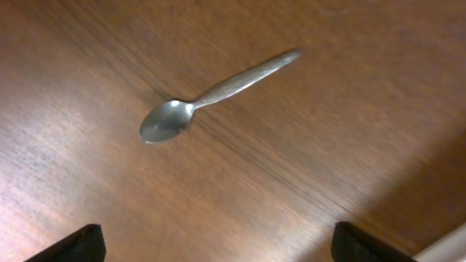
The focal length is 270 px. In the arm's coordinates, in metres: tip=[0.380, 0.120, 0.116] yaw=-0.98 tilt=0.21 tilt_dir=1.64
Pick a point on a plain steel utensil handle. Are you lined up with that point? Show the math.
Plain steel utensil handle: at (233, 85)
Where the gripper would land: (249, 131)
Offset right in the picture ≈ -0.013 m
Offset up in the picture ≈ 0.036 m
Picture right, in the arm's axes = (cos(yaw), sin(yaw)) = (cos(-0.98), sin(-0.98)) = (0.557, -0.830)
Picture up, in the arm's axes = (-sin(yaw), cos(yaw)) = (0.830, 0.557)
Move = offset right × picture right + offset up × picture up = -0.013 × (0.557, -0.830) + 0.036 × (0.830, 0.557) = (0.023, 0.031) m
New position = tip + move = (0.380, 0.120) + (0.023, 0.031) = (0.403, 0.151) m
Length of the move = √(0.023² + 0.031²) = 0.039 m
Lined up (within 0.02 m)? 0.039 ≥ 0.02, so no
